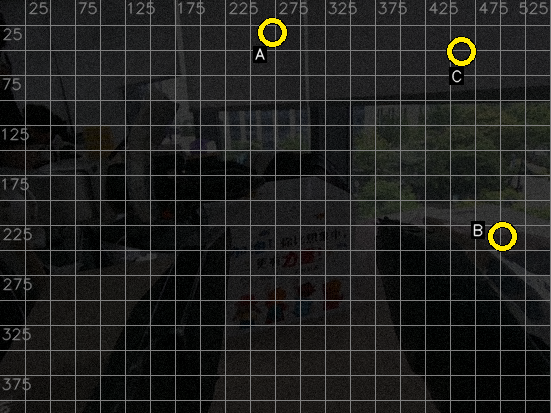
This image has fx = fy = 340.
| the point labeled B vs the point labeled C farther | point labeled C |
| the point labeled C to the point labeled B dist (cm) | 47.5 |
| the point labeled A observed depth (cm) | 105.3 |
